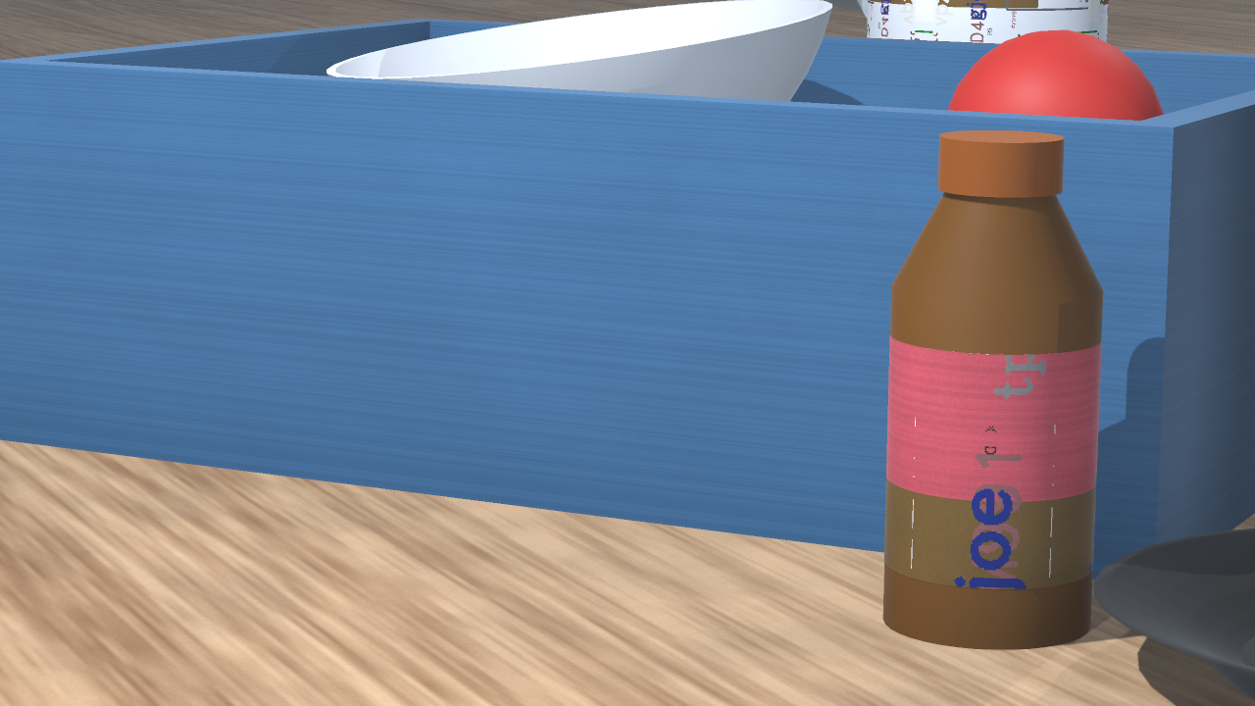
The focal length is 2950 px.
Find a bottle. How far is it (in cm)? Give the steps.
Position in the image: (993, 407)
Edge pixels: (987, 648), (1001, 131)
Size in the image = sqrt((1001 - 987)^2 + (648 - 131)^2) = 517 px
Real size ≈ 12.4 cm
Distance = focal length * real size / size in the image = 2950 * 12.4 / 517 = 70.8 cm
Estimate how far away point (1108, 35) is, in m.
2.867
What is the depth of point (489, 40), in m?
1.041
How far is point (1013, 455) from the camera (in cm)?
70.0
